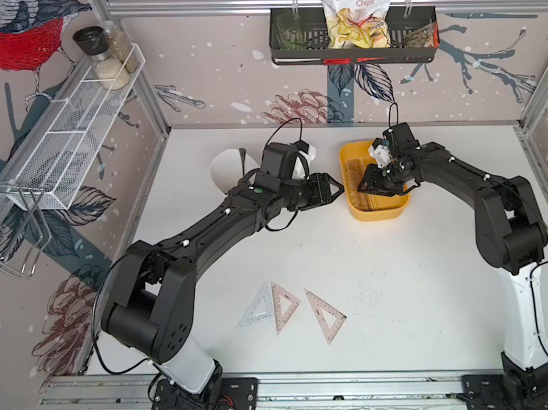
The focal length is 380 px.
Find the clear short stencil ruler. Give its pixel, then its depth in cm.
(444, 329), 83.5 cm
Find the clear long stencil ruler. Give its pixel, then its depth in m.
(353, 303), 0.868 m
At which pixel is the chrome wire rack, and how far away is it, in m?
(15, 234), 0.710 m
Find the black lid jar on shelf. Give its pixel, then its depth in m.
(94, 41), 0.785 m
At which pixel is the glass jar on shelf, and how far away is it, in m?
(120, 45), 0.863 m
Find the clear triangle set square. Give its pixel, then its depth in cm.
(251, 318), 85.0 cm
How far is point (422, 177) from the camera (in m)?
0.771
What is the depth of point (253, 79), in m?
1.137
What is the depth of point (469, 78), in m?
1.176
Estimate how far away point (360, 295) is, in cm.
88.4
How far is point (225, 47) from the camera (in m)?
1.076
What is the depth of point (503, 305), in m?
0.644
